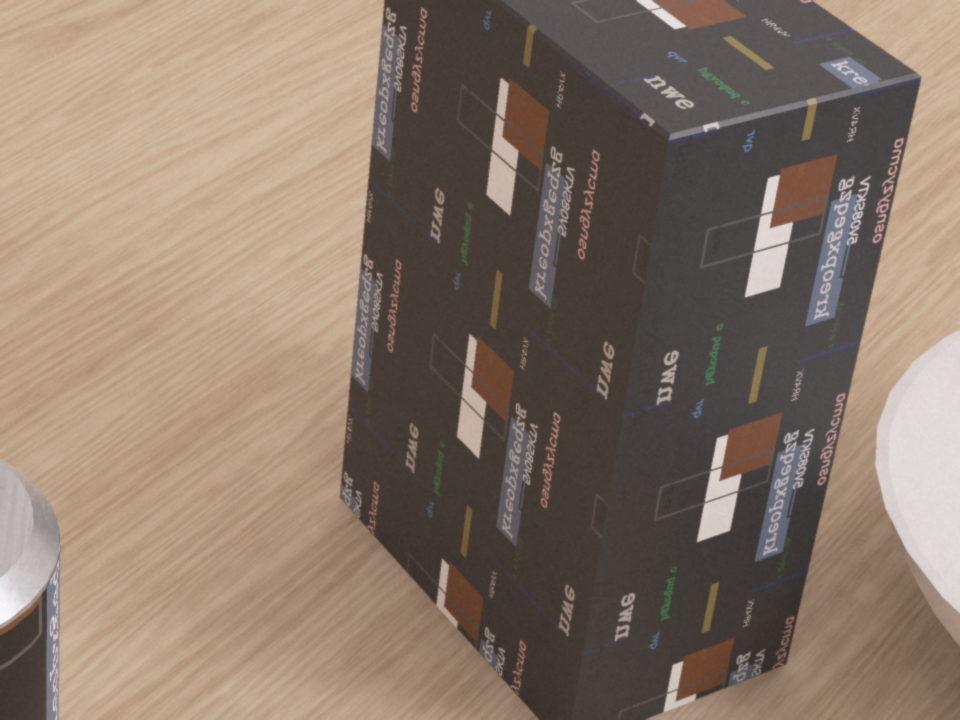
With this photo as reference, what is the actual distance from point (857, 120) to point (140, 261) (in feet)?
0.860

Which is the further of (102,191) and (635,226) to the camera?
(102,191)

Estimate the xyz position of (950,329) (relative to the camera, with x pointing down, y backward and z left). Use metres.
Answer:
(-0.009, -0.703, -0.131)

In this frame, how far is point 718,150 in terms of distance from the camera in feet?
1.540

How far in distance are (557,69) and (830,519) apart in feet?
0.606

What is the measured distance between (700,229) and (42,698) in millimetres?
160

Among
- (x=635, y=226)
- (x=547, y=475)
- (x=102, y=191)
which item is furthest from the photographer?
(x=102, y=191)

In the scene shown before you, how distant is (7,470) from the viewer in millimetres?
395

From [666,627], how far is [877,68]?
5.19 inches

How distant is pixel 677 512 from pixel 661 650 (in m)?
0.040

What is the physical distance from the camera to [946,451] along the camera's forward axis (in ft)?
1.992

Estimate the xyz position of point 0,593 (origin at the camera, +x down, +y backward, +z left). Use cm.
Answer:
(3.5, -37.3, 7.1)

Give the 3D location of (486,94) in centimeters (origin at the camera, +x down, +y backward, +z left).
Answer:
(-5.4, -51.0, -0.1)

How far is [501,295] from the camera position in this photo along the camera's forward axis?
0.524m

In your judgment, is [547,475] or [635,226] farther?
[547,475]

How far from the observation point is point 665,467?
0.513 meters

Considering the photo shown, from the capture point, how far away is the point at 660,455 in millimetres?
510

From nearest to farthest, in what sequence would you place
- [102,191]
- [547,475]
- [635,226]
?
[635,226], [547,475], [102,191]

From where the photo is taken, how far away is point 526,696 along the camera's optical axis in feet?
1.828

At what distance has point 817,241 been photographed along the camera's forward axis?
0.501 m

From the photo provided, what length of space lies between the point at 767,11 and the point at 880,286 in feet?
0.737

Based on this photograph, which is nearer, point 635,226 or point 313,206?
point 635,226

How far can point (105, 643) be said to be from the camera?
1.844 ft
